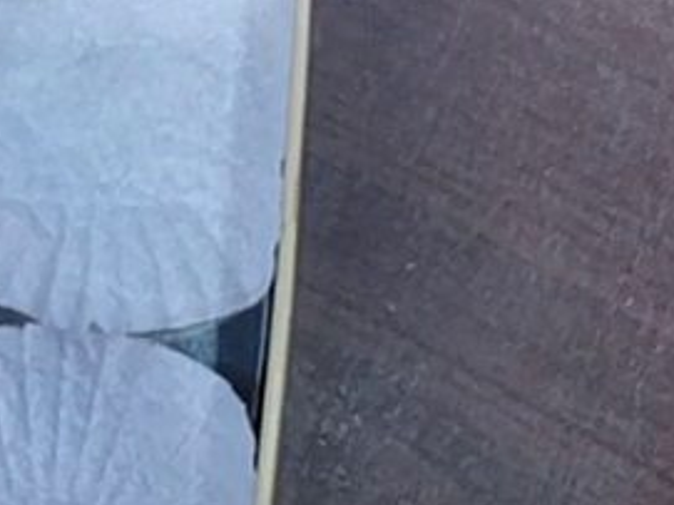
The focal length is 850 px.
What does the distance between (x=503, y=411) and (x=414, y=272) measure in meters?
0.03

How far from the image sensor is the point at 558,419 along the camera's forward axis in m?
0.15

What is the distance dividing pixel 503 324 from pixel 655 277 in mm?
34

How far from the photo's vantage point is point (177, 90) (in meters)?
0.15

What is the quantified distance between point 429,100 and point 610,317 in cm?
5.4

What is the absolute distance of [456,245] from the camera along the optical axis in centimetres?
15.5

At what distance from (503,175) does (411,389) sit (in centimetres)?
4.4

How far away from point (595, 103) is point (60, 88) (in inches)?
4.13

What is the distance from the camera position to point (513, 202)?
0.16m

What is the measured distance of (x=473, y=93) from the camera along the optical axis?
163mm

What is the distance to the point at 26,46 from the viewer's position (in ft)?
0.49

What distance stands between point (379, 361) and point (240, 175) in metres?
0.04

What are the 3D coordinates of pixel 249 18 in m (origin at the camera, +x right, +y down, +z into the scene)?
(-0.015, -0.044, 0.154)

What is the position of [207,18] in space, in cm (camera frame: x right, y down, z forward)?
(-2.3, -4.4, 15.4)

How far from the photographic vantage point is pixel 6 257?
13.7cm

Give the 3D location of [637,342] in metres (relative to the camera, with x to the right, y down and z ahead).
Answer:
(0.058, 0.016, 0.156)

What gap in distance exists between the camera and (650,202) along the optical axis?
162 millimetres

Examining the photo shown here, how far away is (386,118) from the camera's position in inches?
6.26
